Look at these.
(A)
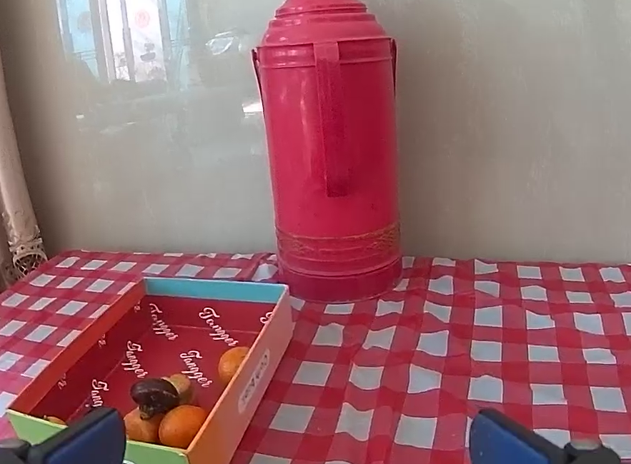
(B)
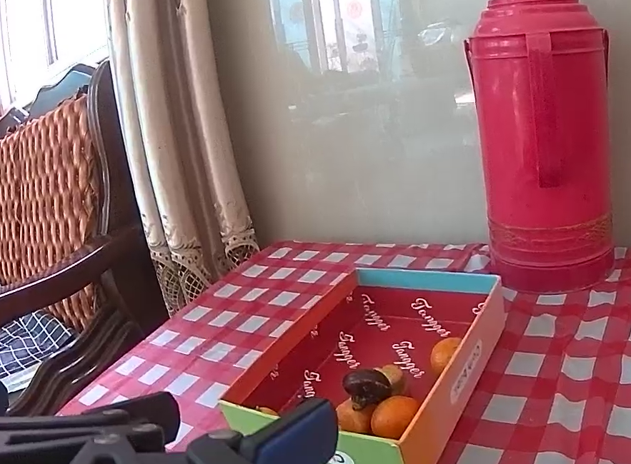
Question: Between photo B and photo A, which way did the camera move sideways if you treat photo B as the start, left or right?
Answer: right

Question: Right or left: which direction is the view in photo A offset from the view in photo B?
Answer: right

